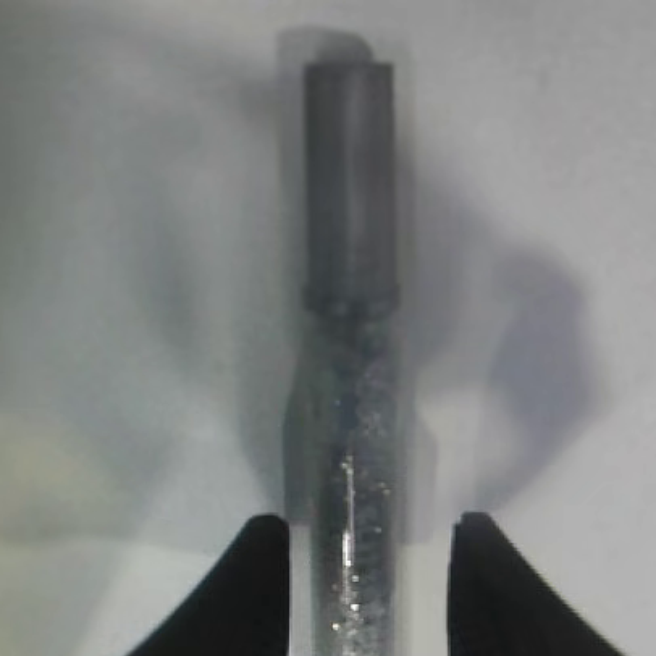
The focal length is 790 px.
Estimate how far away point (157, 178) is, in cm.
11.1
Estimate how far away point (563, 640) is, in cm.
8.3
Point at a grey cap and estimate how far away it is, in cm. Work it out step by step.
Location: (349, 109)
Endpoints: (352, 62), (352, 314)
Span in the image = 314 − 62 = 252 px
Actual span ≈ 3.4 cm
Depth = focal length × actual span ÷ span in the image = 790 × 3.4 ÷ 252 = 10.7 cm
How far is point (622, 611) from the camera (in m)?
0.140
